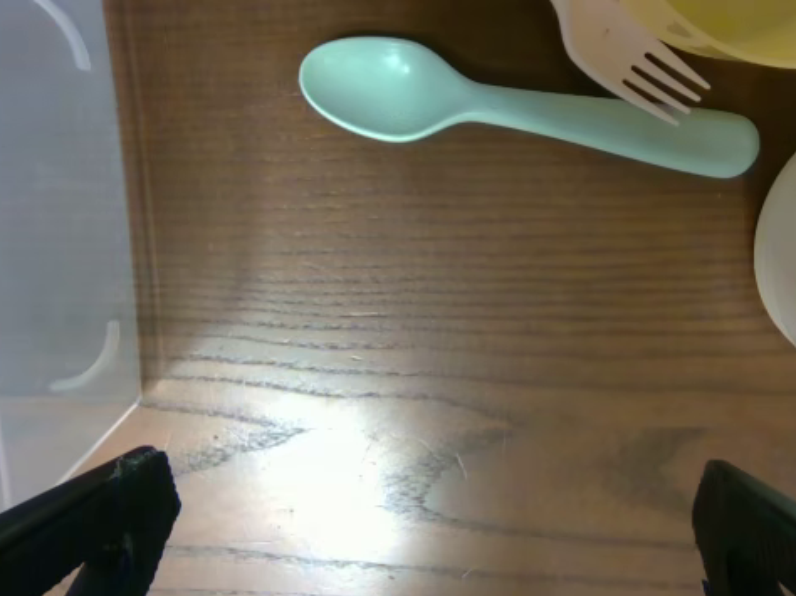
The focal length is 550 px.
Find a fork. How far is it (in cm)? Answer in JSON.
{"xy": [612, 47], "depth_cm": 18.4}
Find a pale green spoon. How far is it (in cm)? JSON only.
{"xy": [382, 84], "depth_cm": 18.2}
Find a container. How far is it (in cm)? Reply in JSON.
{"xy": [12, 215], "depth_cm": 19.8}
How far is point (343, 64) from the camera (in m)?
0.179
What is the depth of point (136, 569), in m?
0.086
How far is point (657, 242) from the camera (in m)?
0.204
